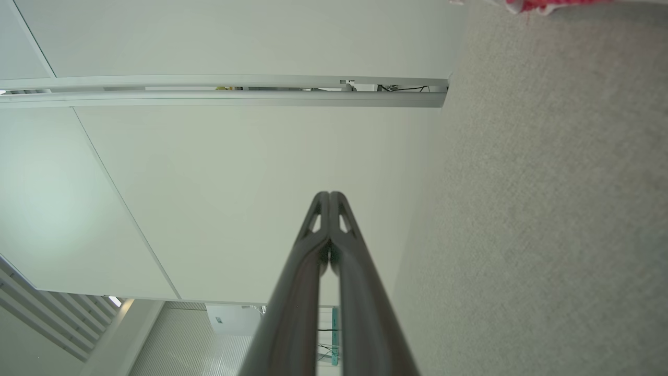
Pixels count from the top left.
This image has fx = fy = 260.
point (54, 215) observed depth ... 0.892 metres
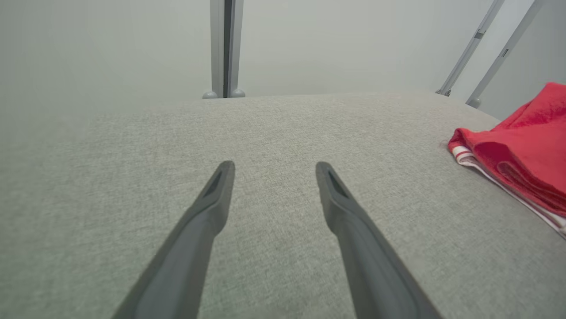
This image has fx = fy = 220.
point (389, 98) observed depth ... 0.398 metres
